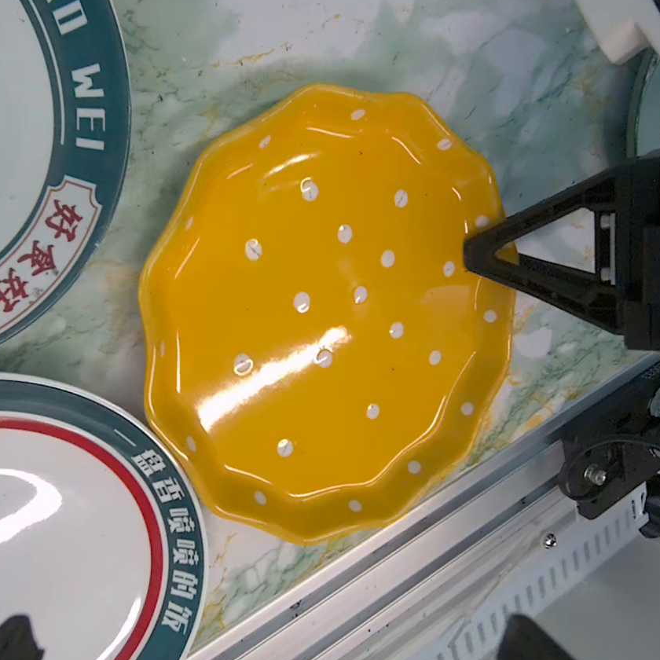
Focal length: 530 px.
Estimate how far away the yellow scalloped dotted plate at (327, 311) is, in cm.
23.7
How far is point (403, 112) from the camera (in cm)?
24.3
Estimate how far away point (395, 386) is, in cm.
28.2
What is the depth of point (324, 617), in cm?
29.7
